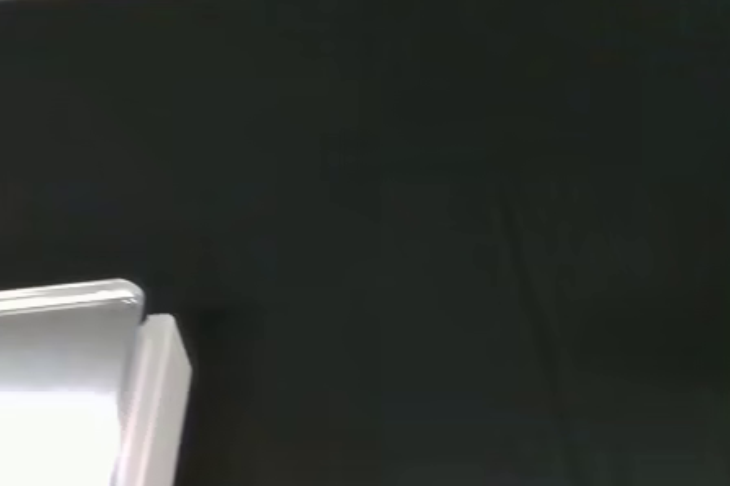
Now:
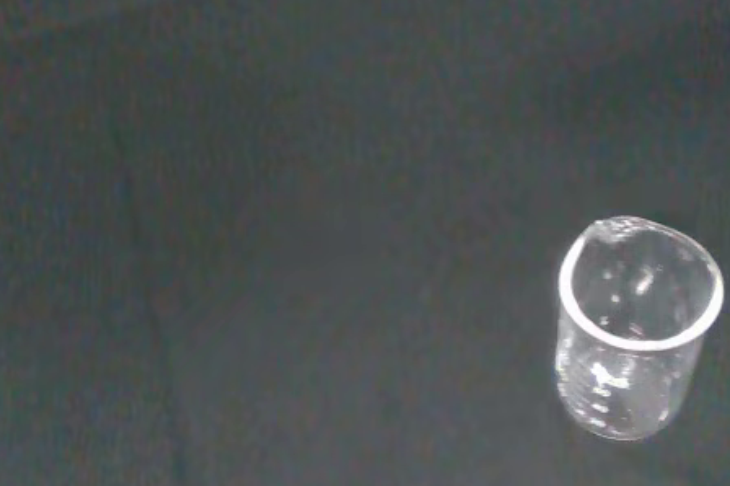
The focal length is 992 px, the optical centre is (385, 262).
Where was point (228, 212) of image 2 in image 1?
[605, 297]
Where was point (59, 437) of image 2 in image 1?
[481, 430]
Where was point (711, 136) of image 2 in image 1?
out of view
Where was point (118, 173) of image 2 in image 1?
[516, 256]
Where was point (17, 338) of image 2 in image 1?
[445, 357]
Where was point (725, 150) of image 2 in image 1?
out of view
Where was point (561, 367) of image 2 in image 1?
out of view
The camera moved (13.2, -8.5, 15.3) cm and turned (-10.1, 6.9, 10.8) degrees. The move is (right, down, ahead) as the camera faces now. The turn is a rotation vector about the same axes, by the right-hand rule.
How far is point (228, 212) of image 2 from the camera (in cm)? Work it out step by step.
In image 1: (605, 297)
Lens distortion: small
Corrected for the turn = (605, 297) rotated by (10.1, -6.9, -10.8) degrees = (471, 92)
Shift in x = 471 - 228 = 243 px
Pixels from centre = 471 - 385 = 86 px
Depth = (focal length * move right - pixels from centre * move ahead) / shift = (992 * 13.2 - 86 * 15.3) / 243 = (13094.4 - 1315.8) / 243 = 11778.6 / 243 = 48.5 cm
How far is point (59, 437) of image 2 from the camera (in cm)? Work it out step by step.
In image 1: (481, 430)
Lens distortion: small
Corrected for the turn = (481, 430) rotated by (10.1, -6.9, -10.8) degrees = (374, 245)
Shift in x = 374 - 59 = 315 px
Pixels from centre = 374 - 385 = -11 px
Depth = (focal length * move right - pixels from centre * move ahead) / shift = (992 * 13.2 - (-11) * 15.3) / 315 = (13094.4 - (-168.3)) / 315 = 13262.7 / 315 = 42.1 cm
